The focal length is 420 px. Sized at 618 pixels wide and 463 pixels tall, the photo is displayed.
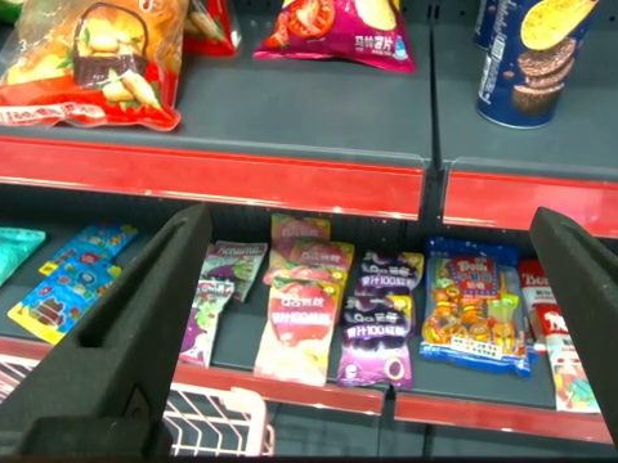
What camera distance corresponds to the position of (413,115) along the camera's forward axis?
377mm

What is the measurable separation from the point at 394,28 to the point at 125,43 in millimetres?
251

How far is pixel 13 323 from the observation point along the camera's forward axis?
809 mm

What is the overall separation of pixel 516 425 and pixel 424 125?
0.494 m

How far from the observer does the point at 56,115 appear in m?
0.390

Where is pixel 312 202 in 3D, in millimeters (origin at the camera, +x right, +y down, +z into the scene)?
(3, -23, 342)

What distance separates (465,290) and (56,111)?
0.592 metres

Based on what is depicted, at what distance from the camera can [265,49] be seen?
0.468m

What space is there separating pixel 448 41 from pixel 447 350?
1.392 ft

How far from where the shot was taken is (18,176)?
1.345 feet

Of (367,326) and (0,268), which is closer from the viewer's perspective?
(367,326)

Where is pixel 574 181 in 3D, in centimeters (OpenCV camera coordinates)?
(20.0, -3.7, 30.4)

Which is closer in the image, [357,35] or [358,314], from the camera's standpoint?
[357,35]

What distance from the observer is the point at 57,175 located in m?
0.398

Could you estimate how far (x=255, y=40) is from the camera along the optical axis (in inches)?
19.79

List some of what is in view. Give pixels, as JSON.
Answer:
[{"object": "red wire cart", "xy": [209, 431]}]

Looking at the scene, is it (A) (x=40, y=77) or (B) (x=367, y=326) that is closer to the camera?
(A) (x=40, y=77)

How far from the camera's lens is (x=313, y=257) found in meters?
0.740
